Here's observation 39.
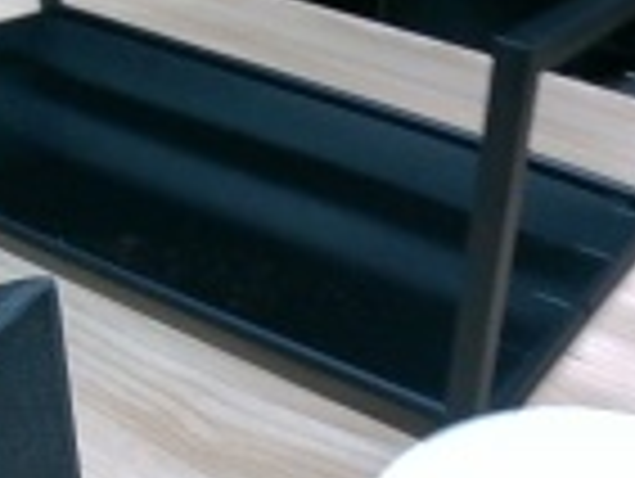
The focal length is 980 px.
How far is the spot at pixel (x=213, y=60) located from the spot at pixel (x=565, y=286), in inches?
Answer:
about 9.1 inches
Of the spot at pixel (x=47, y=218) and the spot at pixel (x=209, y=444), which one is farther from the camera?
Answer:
the spot at pixel (x=47, y=218)
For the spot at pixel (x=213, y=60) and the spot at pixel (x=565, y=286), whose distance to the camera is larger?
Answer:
the spot at pixel (x=213, y=60)
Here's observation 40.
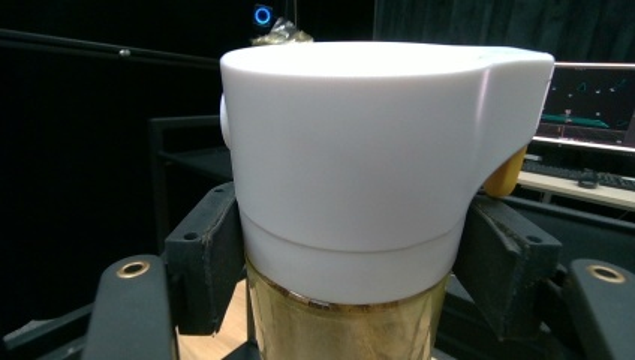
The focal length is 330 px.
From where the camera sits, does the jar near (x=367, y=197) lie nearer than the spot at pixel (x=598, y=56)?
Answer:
yes
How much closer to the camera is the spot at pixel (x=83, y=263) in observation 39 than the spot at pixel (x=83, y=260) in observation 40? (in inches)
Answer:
23.7 inches
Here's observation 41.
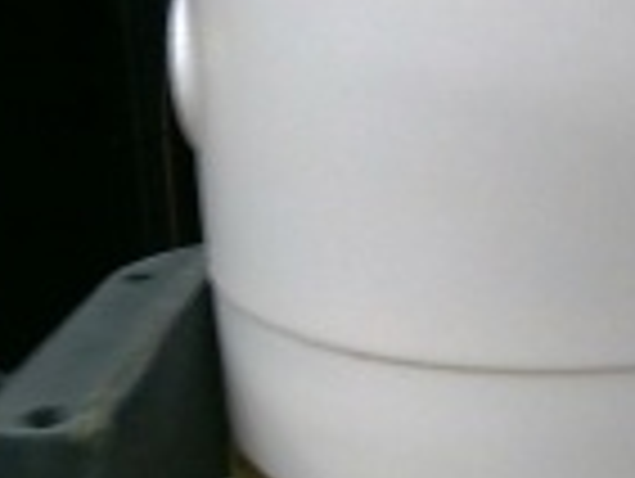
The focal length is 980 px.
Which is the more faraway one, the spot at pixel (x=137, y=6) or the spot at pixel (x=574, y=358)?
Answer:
the spot at pixel (x=137, y=6)
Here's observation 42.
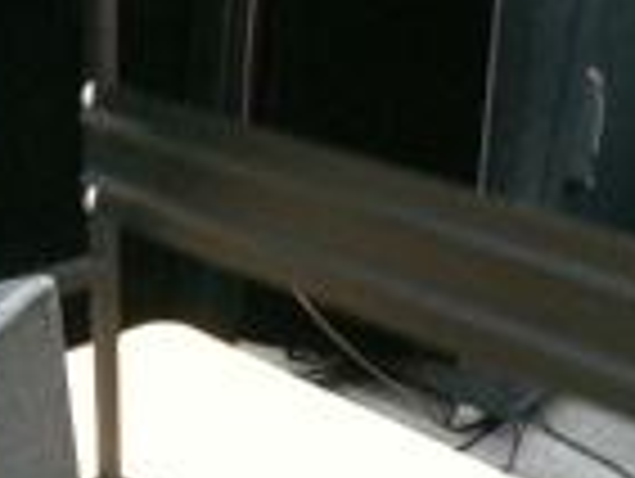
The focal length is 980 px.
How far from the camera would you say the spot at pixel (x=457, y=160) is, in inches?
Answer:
about 65.8 inches
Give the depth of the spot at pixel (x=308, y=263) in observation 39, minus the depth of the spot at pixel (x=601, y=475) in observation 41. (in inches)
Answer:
10.7 inches
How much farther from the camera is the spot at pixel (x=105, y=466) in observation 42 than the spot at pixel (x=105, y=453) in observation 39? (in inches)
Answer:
7.3 inches
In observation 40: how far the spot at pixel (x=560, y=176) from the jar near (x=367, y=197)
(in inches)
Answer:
about 74.6 inches
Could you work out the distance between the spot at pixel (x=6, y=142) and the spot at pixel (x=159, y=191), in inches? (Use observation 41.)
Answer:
about 8.0 inches
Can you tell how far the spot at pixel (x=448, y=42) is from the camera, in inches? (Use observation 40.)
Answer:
about 89.4 inches
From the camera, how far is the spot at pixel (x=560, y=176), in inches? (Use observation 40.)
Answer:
about 61.1 inches
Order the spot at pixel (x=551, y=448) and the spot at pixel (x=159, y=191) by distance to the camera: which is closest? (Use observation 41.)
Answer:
the spot at pixel (x=551, y=448)
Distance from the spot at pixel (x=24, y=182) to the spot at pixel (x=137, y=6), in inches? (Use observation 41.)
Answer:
about 9.9 inches
